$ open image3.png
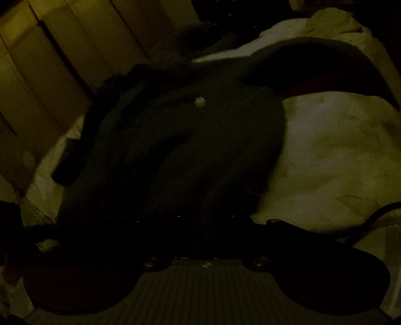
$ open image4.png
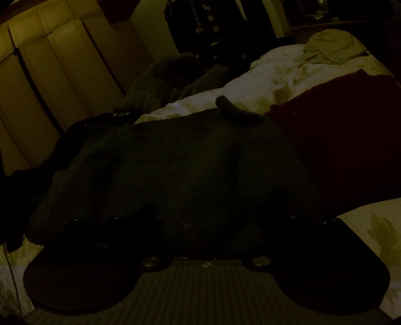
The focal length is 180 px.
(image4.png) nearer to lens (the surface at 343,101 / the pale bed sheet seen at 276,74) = The surface at 343,101
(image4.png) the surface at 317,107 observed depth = 0.25 meters
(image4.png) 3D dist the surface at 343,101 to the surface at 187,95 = 0.50 meters
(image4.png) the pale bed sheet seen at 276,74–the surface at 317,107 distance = 0.36 meters
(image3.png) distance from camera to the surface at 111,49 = 1.43 meters
